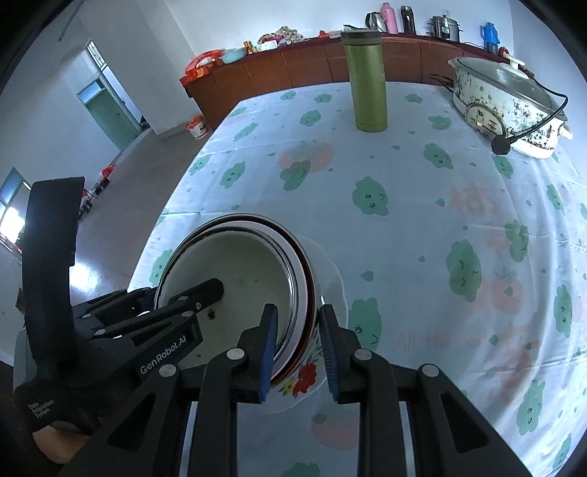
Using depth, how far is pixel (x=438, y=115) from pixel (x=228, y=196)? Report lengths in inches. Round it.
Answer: 18 in
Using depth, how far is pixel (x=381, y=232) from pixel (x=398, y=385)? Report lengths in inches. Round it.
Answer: 8 in
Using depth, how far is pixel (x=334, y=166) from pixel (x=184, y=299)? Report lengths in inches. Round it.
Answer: 11 in
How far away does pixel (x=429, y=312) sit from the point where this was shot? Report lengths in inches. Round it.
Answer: 7 in
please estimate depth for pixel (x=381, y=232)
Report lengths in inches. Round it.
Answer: 10 in
